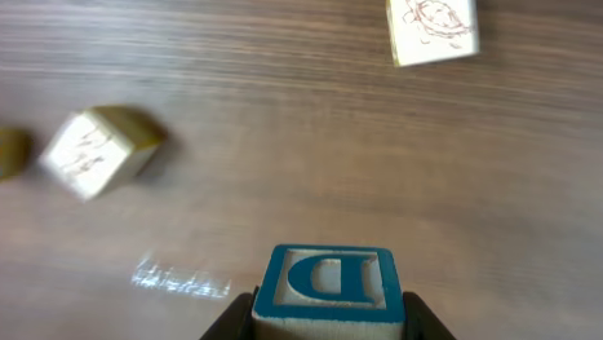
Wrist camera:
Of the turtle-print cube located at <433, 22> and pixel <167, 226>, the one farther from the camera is pixel <167, 226>.
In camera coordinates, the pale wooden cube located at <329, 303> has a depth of 0.08 m.
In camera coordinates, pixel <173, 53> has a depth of 0.21 m.
